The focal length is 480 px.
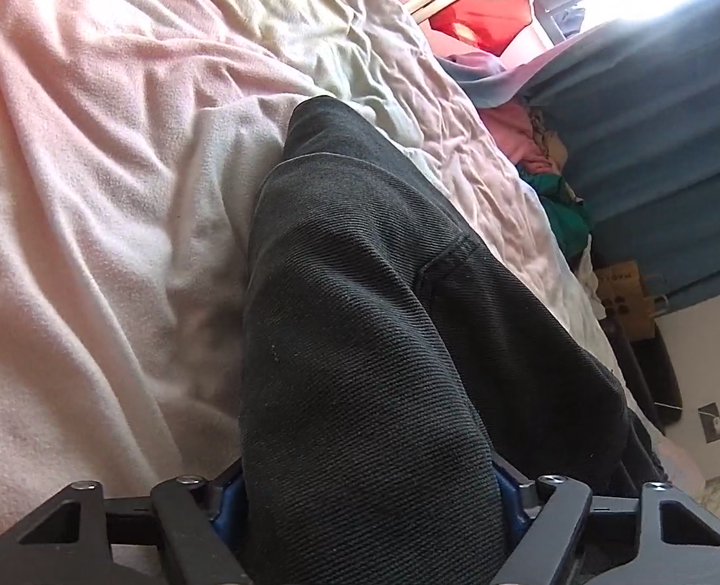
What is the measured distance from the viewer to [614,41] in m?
1.200

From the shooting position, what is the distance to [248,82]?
25.7cm

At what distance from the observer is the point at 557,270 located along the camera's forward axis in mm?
710

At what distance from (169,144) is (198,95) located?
4.2cm

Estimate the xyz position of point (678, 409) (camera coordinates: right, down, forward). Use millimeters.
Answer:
(1267, 433, 1566)

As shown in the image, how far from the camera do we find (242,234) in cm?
21.1

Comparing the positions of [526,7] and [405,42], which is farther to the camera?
[526,7]

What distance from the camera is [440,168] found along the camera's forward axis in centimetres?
49.8

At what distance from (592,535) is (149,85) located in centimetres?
23.2

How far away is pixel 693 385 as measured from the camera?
1650mm

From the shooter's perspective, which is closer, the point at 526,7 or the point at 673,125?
the point at 526,7

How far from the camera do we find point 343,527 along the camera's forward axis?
0.095m

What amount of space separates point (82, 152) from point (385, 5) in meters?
0.457

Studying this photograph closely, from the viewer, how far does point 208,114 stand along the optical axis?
21.7 centimetres

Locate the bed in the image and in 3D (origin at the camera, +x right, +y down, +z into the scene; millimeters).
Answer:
(46, 215), at (-101, -28, 131)

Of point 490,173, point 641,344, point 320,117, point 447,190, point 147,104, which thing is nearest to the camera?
point 147,104

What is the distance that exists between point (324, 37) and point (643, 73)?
1483mm

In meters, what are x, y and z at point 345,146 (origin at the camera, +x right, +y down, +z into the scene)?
(-0.006, -0.063, 0.201)
